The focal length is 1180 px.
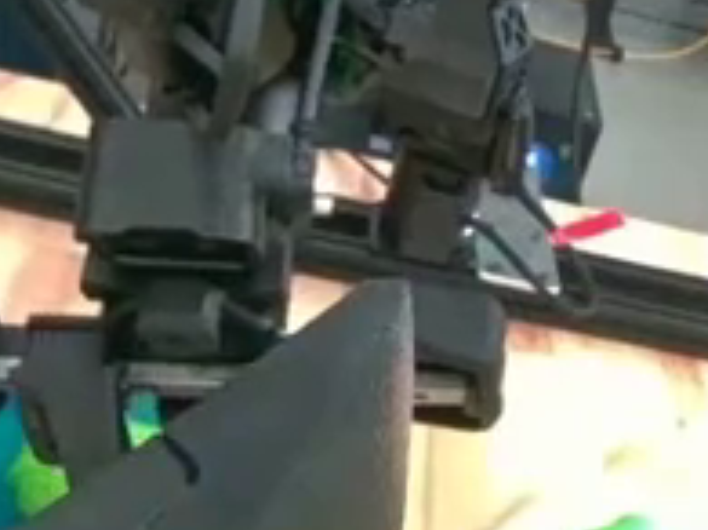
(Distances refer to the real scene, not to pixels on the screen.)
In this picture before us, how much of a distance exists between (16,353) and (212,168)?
0.292ft

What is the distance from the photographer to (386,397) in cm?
9.0

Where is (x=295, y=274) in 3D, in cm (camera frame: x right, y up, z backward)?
(-3.1, -0.4, -70.3)

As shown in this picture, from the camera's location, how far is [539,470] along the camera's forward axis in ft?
1.908

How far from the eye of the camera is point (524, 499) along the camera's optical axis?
0.560 meters

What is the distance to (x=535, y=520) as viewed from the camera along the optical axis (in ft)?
1.747

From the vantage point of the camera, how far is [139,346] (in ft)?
1.178

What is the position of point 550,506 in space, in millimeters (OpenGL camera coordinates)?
(90, -108, -543)

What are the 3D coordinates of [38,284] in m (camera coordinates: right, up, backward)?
(-0.157, -0.008, -0.638)

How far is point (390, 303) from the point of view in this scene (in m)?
0.102

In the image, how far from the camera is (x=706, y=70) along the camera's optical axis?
427.3 cm

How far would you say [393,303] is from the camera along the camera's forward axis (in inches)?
4.02

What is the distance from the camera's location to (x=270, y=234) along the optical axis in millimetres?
349
